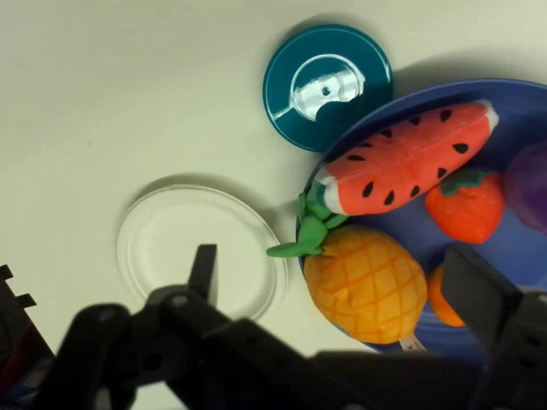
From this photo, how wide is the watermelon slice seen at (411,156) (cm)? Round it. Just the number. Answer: 5
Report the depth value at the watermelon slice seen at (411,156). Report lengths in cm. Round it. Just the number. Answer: 28
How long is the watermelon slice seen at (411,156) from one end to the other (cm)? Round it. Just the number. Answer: 13
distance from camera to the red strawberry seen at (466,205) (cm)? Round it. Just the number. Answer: 29
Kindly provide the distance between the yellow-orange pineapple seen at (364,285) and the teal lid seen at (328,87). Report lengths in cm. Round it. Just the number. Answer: 15
